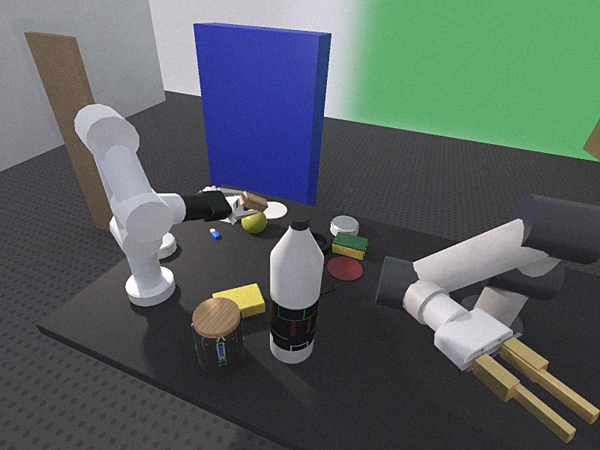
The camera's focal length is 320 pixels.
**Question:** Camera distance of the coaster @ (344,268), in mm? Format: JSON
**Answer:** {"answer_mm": 854}

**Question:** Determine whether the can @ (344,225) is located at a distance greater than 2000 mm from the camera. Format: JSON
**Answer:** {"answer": false}

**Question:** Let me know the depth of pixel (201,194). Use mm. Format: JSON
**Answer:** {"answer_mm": 671}

